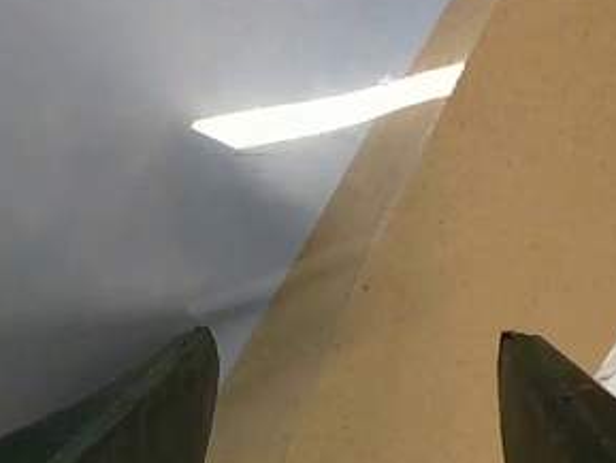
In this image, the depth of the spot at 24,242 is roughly 13.4 centimeters.
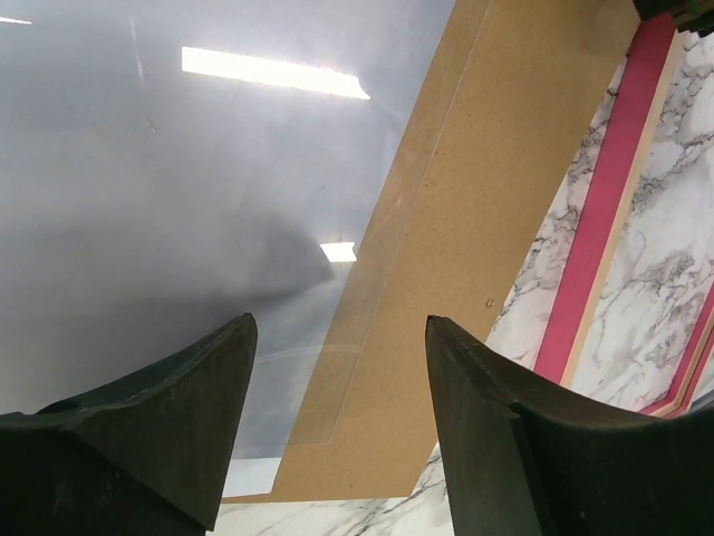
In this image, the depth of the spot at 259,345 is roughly 15.7 centimeters.
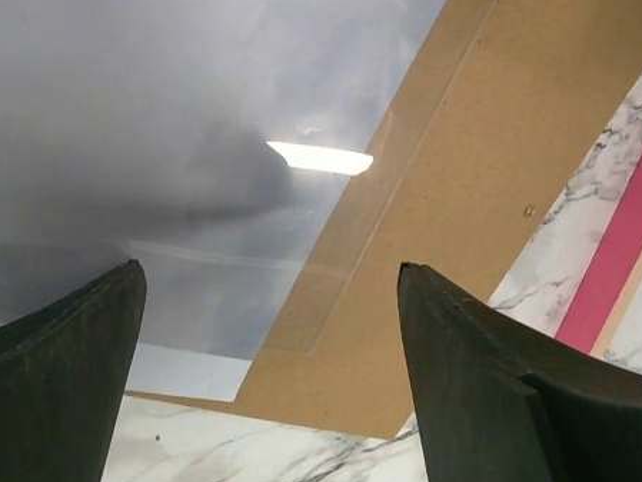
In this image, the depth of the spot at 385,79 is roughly 16.5 centimeters.
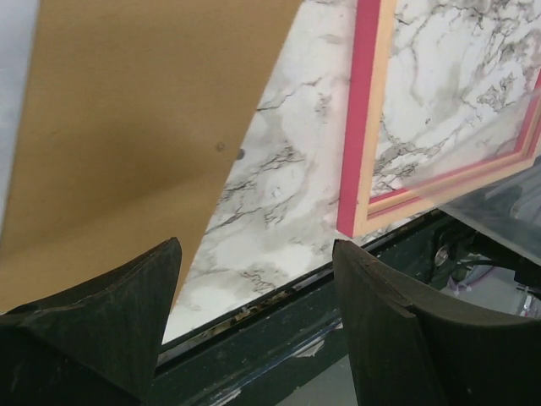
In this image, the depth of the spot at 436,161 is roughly 33.8 centimeters.
